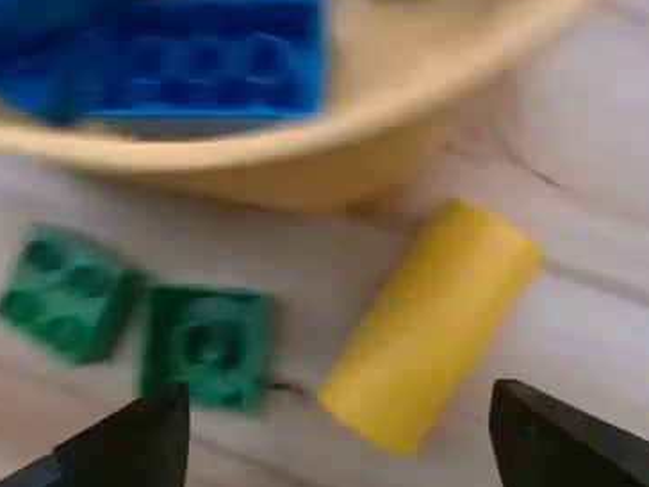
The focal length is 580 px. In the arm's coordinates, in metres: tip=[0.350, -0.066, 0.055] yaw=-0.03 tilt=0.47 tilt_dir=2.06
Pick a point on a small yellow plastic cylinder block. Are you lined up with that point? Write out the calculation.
Small yellow plastic cylinder block: at (432, 325)
Going straight down, the gripper lands at: (360, 391)
Error right in the picture ≈ 0.018 m
Error up in the picture ≈ 0.016 m
Picture right, in the arm's axes = (cos(yaw), sin(yaw)) = (cos(-0.03), sin(-0.03)) = (1.000, -0.030)
Picture up, in the arm's axes = (-sin(yaw), cos(yaw)) = (0.030, 1.000)
Move = error right * picture right + error up * picture up = 0.018 * (1.000, -0.030) + 0.016 * (0.030, 1.000) = (0.018, 0.015) m
New position = tip + move = (0.350, -0.066) + (0.018, 0.015) = (0.368, -0.051) m
Length of the move = sqrt(0.018^2 + 0.015^2) = 0.023 m
Lined up (within 0.02 m)? 0.023 >= 0.02, so no
